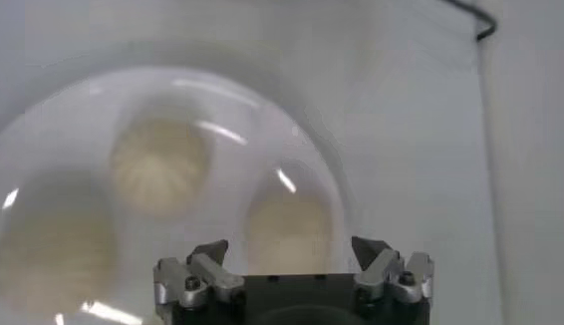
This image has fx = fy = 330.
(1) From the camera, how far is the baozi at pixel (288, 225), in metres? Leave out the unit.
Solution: 0.305
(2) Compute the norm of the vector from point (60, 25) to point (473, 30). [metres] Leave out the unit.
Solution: 0.461
